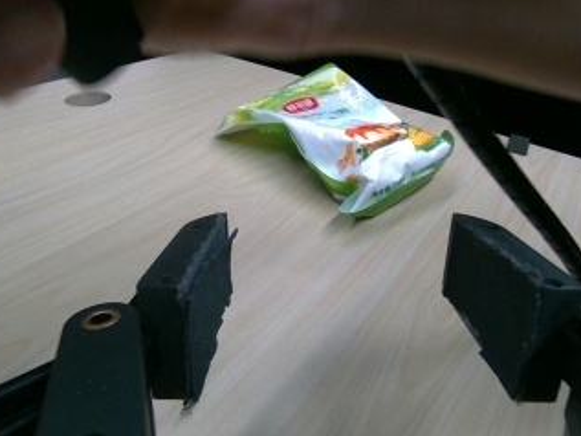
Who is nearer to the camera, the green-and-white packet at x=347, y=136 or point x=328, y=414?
point x=328, y=414
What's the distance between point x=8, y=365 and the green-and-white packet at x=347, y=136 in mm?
248
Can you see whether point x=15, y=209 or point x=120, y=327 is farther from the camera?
point x=15, y=209
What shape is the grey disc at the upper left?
Round, looking oval at this angle
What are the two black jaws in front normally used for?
Gripping and picking things up
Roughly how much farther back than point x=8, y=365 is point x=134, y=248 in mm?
70
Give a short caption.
A shiny green-and-white packet lies on a pale wood-grain surface.
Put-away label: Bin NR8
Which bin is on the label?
The label says bin NR8.
